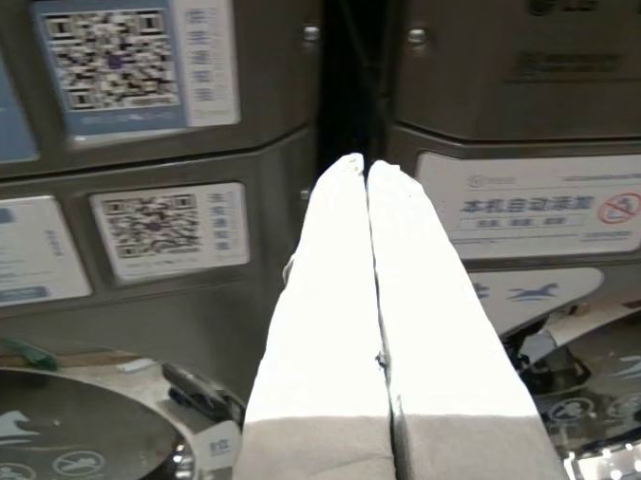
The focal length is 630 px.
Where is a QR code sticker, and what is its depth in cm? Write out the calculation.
Position in the image: (111, 46)
Opposite edges: (55, 63), (173, 55)
Size in the image = sqrt((173 - 55)^2 + (63 - 55)^2) = 118 px
Physical size: about 6.3 cm
Distance from the camera = focal length * physical size / size in the image = 630 * 6.3 / 118 = 33.6 cm
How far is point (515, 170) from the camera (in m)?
0.44
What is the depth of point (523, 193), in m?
0.46
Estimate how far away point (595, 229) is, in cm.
49.3
